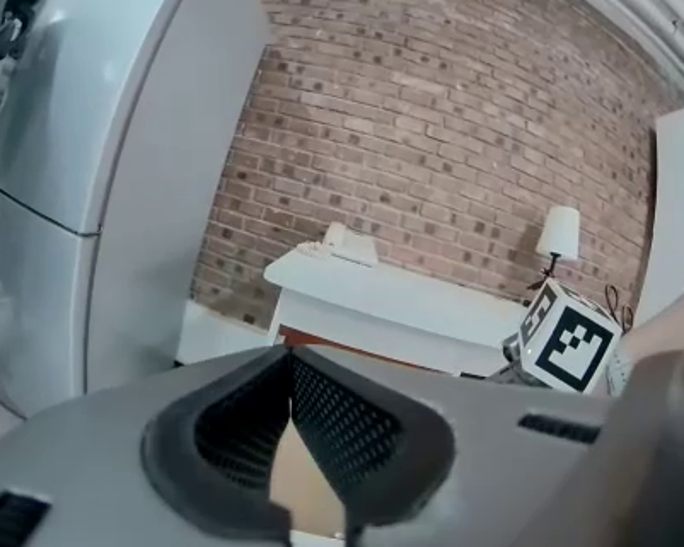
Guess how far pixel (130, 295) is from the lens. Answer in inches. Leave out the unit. 20.0
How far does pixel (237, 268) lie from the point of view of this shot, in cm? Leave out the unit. 92.6
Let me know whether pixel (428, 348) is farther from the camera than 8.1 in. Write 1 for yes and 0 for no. 1
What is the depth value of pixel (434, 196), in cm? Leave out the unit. 91.7
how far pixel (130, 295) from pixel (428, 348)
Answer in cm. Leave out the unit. 65.7
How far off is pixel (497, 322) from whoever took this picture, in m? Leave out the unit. 0.562
